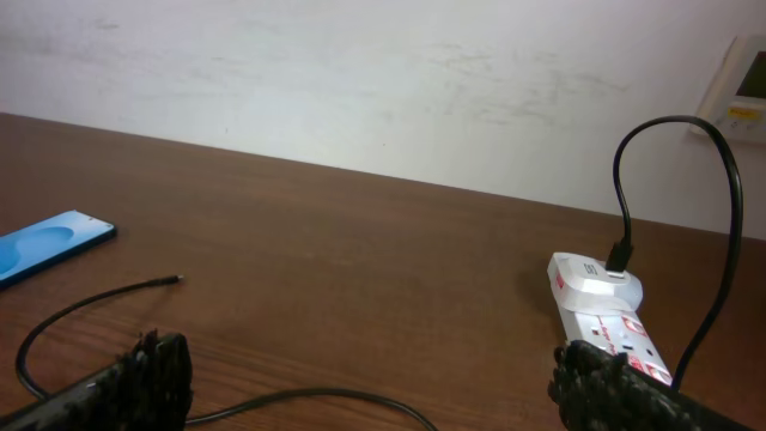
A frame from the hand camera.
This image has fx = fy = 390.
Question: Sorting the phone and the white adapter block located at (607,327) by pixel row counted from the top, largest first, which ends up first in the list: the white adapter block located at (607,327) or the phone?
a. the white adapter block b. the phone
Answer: a

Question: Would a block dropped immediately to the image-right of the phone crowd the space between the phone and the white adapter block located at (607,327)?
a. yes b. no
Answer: a

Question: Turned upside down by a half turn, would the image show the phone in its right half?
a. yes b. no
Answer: a

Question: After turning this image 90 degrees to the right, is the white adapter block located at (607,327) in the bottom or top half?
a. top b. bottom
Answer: b

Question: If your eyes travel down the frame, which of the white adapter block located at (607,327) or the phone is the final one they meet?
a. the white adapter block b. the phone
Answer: a

